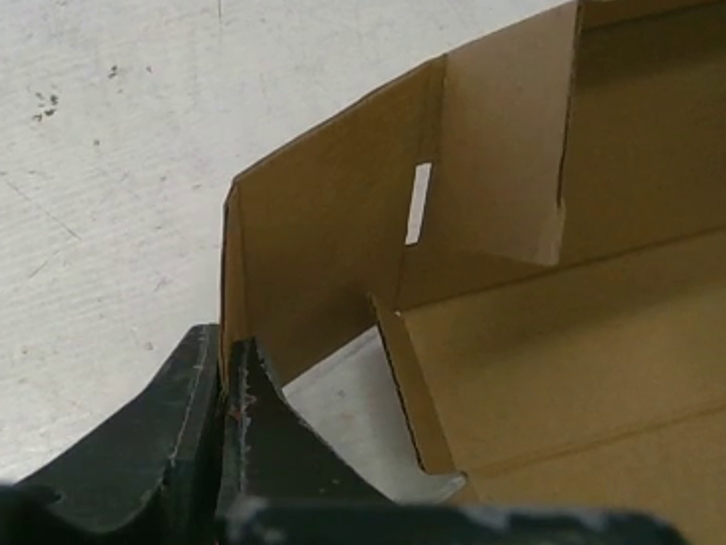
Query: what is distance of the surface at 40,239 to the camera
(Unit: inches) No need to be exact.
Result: About 9 inches.
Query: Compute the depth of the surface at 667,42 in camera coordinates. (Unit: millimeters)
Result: The surface at 667,42 sits about 174 millimeters away.
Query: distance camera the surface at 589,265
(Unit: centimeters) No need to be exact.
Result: Depth: 24 centimeters.
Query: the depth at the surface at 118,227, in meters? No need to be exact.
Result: I'd estimate 0.24 meters.
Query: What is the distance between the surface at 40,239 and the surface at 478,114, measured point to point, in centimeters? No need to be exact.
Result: About 15 centimeters apart.
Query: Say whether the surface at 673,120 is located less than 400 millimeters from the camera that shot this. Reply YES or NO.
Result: YES
